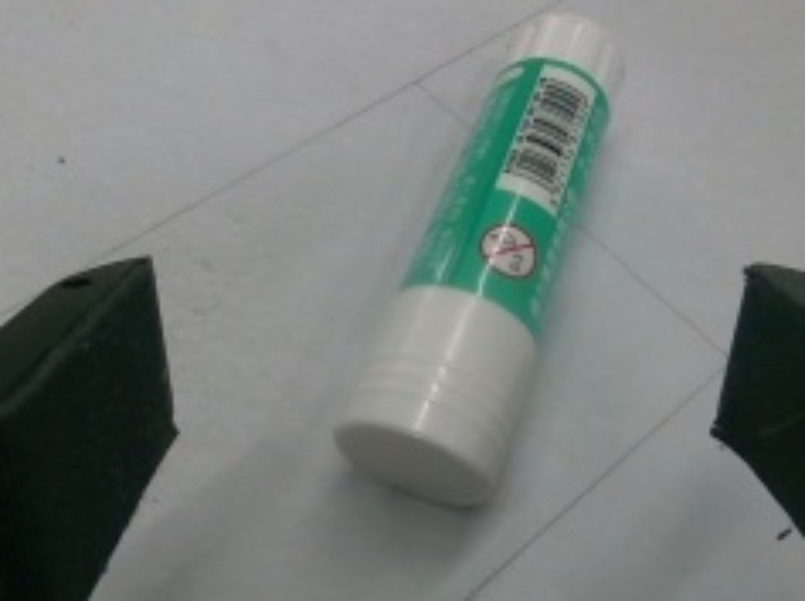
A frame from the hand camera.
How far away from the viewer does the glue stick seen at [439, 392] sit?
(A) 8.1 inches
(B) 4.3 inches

B

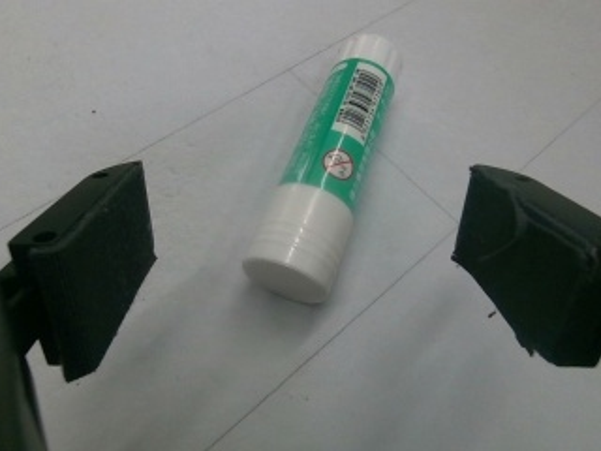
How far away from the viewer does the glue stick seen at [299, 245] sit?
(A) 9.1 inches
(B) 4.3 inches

B

